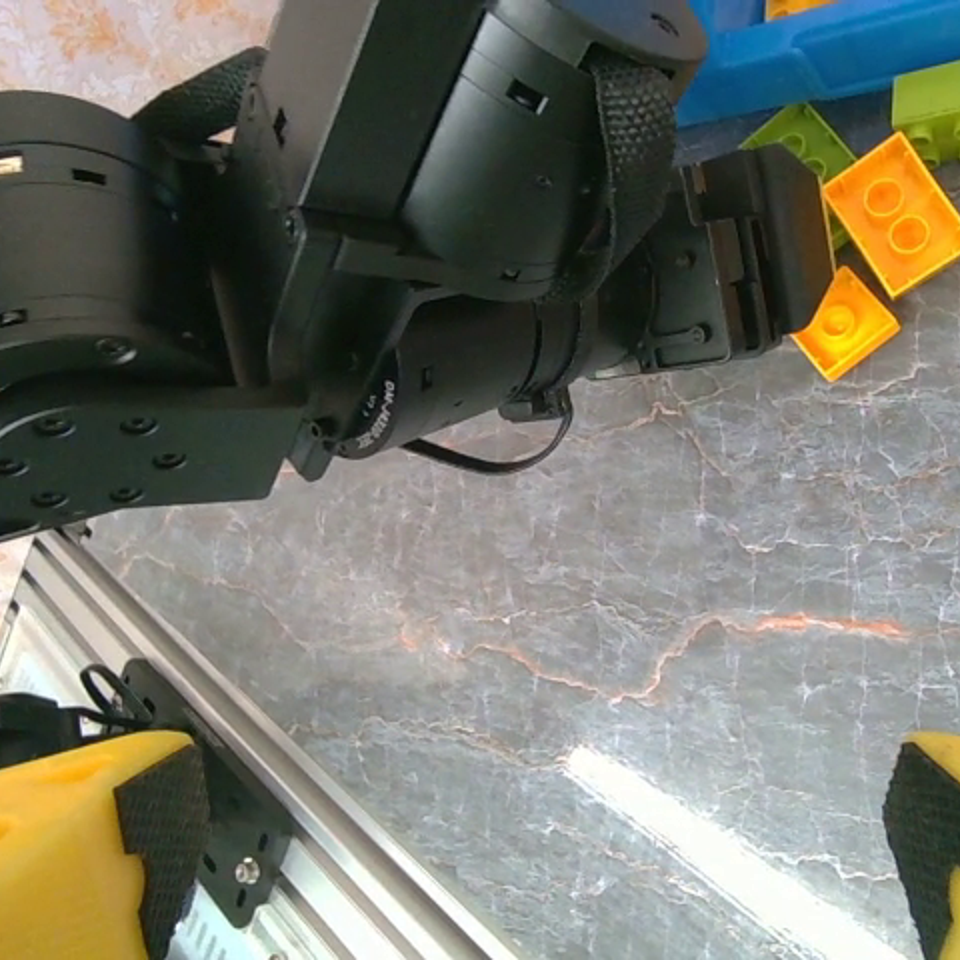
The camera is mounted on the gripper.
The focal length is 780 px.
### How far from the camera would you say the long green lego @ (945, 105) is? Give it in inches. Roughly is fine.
That's 11 in.

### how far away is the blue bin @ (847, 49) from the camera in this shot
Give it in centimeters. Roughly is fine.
Looks like 28 cm.

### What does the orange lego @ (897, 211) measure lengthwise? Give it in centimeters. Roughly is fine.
5 cm end to end.

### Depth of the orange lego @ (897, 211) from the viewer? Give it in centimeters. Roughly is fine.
Approximately 27 cm.

